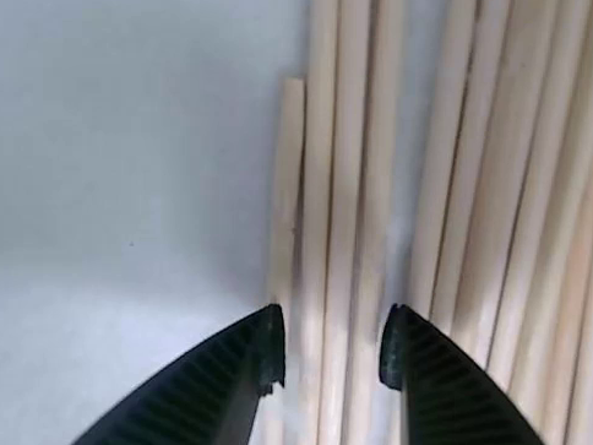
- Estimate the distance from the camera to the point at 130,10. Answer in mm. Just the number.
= 108
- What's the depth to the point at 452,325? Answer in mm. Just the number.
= 133
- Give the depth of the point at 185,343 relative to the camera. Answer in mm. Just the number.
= 130
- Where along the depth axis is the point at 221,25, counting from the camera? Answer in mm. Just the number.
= 110
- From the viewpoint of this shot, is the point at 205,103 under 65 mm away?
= Nope
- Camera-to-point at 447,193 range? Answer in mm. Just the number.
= 124
